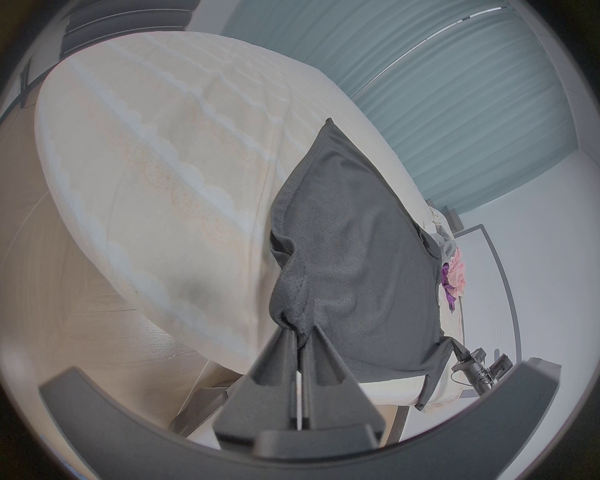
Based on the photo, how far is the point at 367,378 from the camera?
0.14 metres

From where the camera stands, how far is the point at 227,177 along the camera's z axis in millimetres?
119

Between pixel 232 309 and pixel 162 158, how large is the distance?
11.8 centimetres

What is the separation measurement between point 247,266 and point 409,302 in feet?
0.94

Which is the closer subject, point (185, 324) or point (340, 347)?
point (185, 324)

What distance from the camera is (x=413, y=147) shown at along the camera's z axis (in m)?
1.21

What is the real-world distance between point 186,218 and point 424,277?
482mm

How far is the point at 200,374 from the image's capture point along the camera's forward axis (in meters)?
0.32

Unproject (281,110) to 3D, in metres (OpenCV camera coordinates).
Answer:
(-0.028, -0.202, 0.210)

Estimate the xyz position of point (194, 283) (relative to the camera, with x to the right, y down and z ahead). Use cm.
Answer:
(-6.3, 2.6, 8.5)

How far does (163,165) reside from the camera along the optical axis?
0.289 feet

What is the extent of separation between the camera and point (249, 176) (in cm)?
13.3

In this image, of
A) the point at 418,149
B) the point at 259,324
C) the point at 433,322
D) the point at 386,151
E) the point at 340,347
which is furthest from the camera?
the point at 418,149

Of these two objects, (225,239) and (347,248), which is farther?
(347,248)

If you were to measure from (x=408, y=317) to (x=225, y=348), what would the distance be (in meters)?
0.27

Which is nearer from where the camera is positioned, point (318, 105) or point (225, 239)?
point (225, 239)

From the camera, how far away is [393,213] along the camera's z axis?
1.114 feet

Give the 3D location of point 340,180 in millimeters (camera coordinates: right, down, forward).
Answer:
(60, -86, 225)

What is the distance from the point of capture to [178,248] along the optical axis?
8.4cm

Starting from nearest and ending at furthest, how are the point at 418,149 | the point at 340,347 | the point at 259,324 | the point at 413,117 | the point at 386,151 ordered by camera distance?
the point at 259,324 < the point at 340,347 < the point at 386,151 < the point at 413,117 < the point at 418,149

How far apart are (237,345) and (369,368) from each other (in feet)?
0.48

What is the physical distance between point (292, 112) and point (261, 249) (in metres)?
0.25

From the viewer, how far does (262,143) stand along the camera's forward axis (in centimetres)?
15.7
